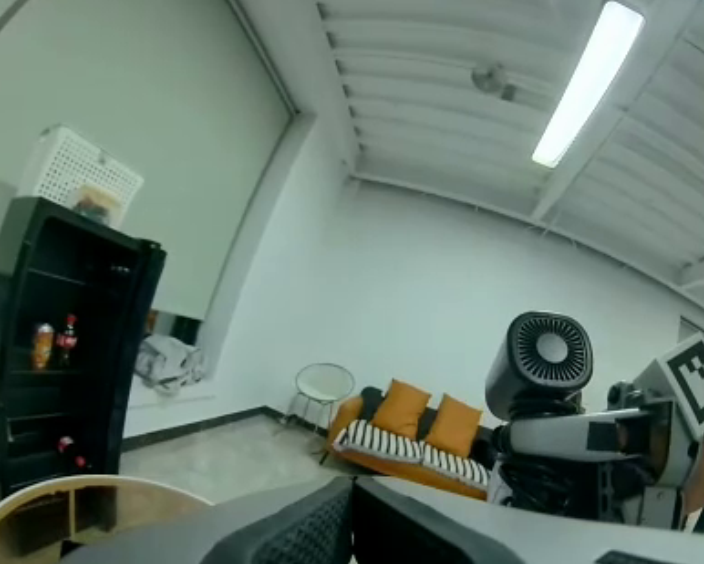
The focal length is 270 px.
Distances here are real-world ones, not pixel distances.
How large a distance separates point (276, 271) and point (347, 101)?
1.653 m

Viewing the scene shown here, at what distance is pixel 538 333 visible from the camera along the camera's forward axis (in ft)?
0.636

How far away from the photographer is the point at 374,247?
9.361ft

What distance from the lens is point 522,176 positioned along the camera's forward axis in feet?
7.725

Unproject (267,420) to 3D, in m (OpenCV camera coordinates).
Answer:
(-0.836, 1.318, 2.361)

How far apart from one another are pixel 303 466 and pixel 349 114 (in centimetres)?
304.5

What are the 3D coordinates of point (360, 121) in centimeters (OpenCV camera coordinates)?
(7.5, -155.6, 256.1)

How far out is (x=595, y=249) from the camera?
236.5 cm

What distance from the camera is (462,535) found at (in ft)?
0.172

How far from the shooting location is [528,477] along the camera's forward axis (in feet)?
0.488

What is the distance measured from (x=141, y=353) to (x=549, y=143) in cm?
281.6

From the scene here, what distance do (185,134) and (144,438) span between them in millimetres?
1717

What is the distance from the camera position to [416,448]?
1.816 m

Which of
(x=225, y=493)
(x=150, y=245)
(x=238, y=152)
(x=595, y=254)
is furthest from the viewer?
(x=595, y=254)

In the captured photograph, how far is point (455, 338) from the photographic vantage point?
8.098 feet

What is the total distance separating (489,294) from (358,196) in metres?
1.730

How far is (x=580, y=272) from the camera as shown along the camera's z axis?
2.400 meters

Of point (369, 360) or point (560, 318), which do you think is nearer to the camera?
point (560, 318)

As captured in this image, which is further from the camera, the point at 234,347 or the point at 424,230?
the point at 424,230

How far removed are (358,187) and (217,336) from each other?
2188mm

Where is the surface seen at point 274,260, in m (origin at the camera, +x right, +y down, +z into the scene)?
(-0.606, -0.182, 2.146)

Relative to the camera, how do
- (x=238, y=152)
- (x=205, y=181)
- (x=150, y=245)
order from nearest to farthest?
(x=150, y=245) → (x=205, y=181) → (x=238, y=152)

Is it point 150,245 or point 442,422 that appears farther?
point 442,422
